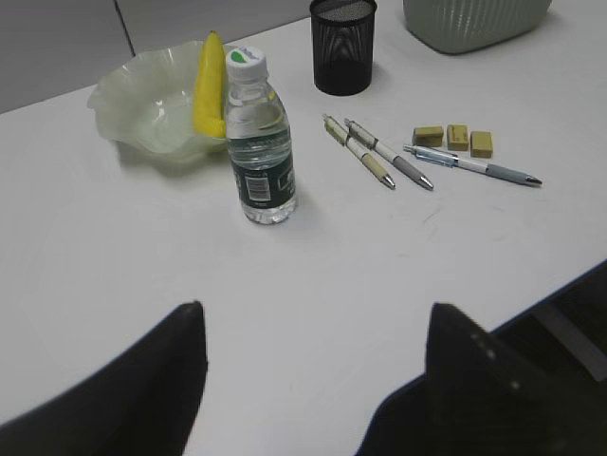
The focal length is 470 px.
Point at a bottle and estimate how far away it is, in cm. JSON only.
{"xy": [258, 133], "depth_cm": 39.2}
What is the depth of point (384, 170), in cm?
50.3
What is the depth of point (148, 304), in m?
0.417
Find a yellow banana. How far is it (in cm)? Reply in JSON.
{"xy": [210, 123], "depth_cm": 52.1}
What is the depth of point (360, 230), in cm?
46.0
